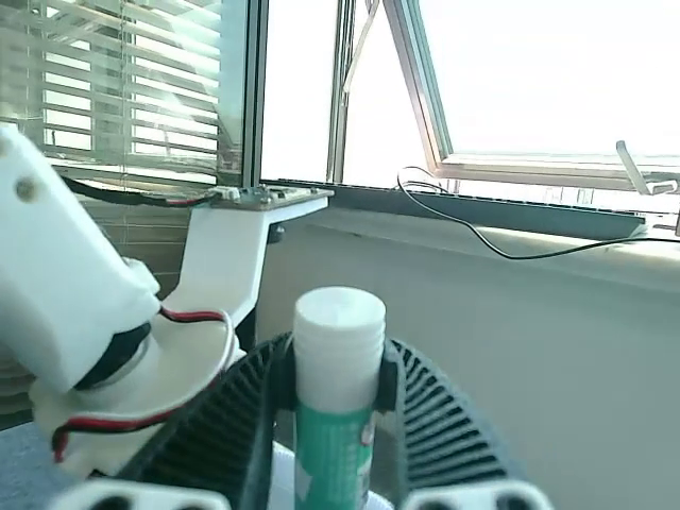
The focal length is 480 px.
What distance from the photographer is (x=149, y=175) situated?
66.3 centimetres

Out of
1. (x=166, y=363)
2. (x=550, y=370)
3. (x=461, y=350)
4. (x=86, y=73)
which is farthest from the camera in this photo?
(x=86, y=73)

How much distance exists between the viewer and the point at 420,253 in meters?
0.532

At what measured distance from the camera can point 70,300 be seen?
0.348 feet

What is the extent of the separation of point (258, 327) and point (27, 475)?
37.2 cm

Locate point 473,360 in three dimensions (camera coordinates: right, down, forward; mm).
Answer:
(127, 111, 505)

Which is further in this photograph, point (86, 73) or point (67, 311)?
point (86, 73)

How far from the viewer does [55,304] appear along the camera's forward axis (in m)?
0.104

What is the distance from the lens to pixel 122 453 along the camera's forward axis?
118 millimetres

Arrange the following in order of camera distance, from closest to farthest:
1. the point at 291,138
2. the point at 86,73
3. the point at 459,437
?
1. the point at 459,437
2. the point at 86,73
3. the point at 291,138

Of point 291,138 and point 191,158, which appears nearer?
point 191,158

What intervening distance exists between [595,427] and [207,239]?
1.311 feet

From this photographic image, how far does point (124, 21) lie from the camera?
60.5 cm

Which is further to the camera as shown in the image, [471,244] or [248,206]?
[471,244]

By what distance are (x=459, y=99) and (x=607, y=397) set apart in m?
0.665

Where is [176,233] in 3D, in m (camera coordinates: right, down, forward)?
(-0.255, -0.032, 0.697)

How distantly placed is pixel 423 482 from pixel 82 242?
85 millimetres

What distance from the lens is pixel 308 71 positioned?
774 millimetres

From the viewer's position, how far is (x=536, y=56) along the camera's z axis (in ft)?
2.601

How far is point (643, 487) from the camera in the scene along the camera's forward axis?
1.312 feet

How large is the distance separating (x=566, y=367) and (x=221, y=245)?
375mm

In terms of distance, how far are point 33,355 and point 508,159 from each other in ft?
3.046

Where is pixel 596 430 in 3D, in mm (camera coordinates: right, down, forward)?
(215, 154, 423)
